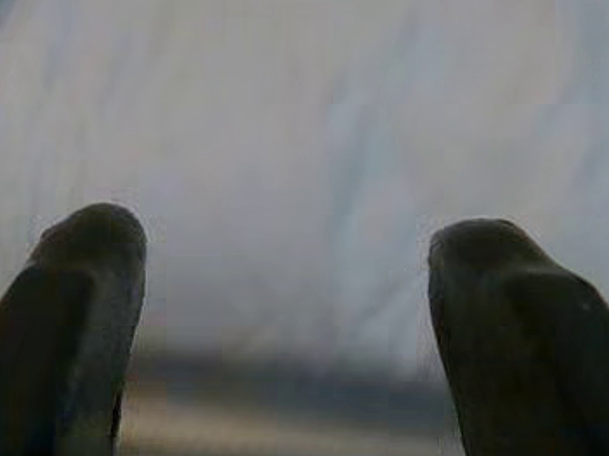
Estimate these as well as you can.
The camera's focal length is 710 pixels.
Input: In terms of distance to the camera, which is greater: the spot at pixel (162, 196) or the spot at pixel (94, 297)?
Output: spot at pixel (162, 196)
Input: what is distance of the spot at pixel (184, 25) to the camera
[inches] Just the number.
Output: 16
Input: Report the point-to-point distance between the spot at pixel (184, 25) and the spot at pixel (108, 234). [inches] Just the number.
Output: 13
